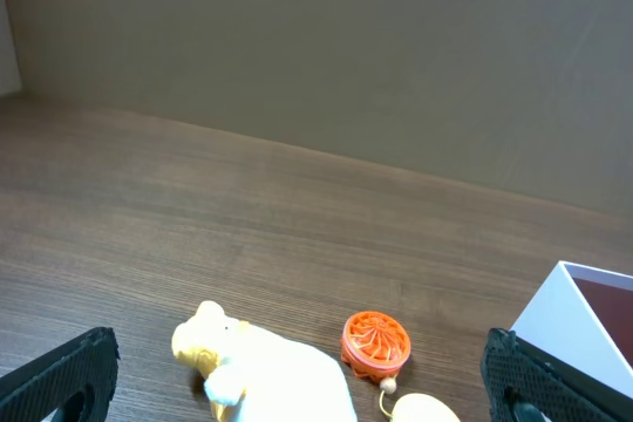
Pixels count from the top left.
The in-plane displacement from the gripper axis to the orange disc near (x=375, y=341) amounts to 5.5 centimeters to the right and 14.2 centimeters down.
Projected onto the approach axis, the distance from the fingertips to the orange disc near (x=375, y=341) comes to 14.3 centimeters.
